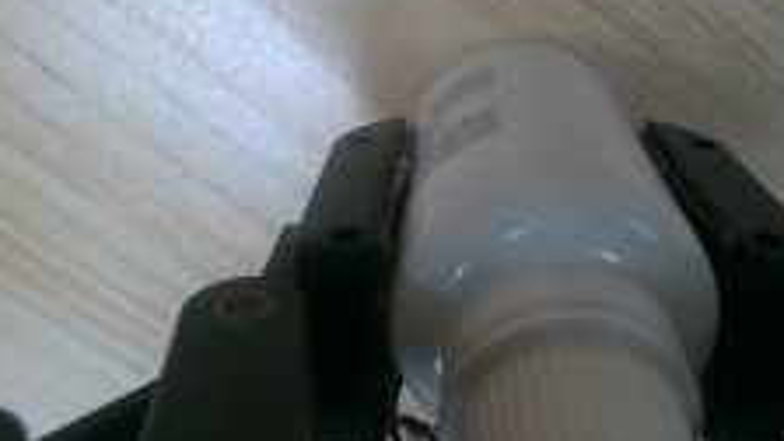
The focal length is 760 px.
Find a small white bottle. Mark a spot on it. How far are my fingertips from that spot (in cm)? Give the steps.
Where the fingertips would meet: at (507, 194), depth ≈ 11.2 cm
Small white bottle: at (547, 239), depth ≈ 7.0 cm
Ahead = object depth - fingertip depth = 7.0 - 11.2 = -4.2 cm
Right of the fingertips ≈ 0.0 cm
Down from the fingertips ≈ 0.2 cm
Total distance = sqrt(ahead^2 + right^2 + down^2) = sqrt((-4.2)^2 + 0.0^2 + 0.2^2) = 4.2 cm
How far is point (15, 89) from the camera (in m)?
0.115
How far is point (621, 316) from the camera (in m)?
0.066
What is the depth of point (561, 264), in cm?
7.0
